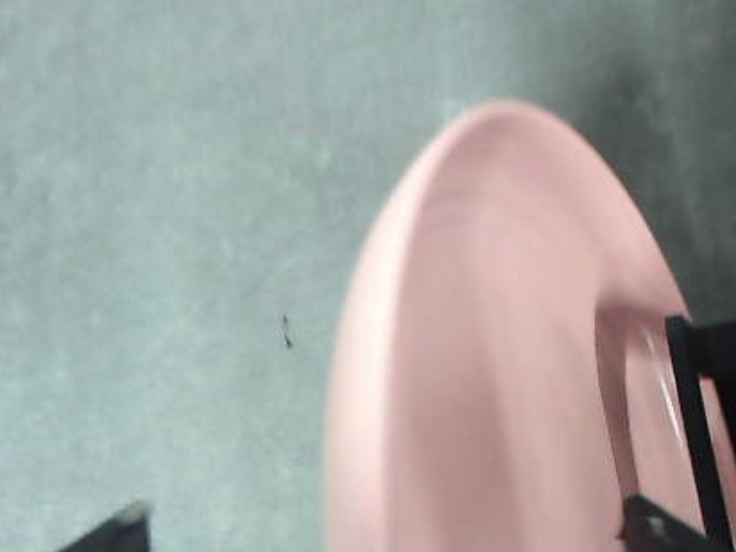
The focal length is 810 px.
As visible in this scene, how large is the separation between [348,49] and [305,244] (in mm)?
97

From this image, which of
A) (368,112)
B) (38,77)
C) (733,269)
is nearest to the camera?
(733,269)

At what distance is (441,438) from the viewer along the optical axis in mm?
186

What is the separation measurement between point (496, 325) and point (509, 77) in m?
0.17

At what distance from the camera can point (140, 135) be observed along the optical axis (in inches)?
17.87

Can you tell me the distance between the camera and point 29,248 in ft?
1.56

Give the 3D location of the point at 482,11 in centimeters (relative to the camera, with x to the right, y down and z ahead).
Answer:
(5.1, -11.6, 36.7)

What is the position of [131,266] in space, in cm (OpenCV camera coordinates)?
(-12.4, -0.5, 43.4)

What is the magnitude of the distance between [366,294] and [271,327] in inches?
8.91

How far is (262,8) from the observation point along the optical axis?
433 mm

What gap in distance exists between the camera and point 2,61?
1.737ft

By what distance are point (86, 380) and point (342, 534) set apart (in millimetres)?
315

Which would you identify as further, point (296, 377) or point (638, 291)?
point (296, 377)

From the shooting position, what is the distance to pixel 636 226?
0.25 meters

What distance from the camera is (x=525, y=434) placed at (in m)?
0.22

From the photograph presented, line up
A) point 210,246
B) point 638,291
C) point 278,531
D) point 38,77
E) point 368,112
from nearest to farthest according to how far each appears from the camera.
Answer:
point 638,291 → point 278,531 → point 368,112 → point 210,246 → point 38,77

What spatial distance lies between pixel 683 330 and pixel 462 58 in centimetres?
18.5

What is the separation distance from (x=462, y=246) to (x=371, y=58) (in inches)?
8.37

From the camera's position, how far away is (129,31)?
1.568 ft

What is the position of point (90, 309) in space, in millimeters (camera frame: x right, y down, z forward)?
(-149, 18, 441)

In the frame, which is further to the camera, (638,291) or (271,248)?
(271,248)

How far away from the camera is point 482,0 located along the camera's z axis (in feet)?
1.21

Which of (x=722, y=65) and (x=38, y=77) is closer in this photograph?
(x=722, y=65)
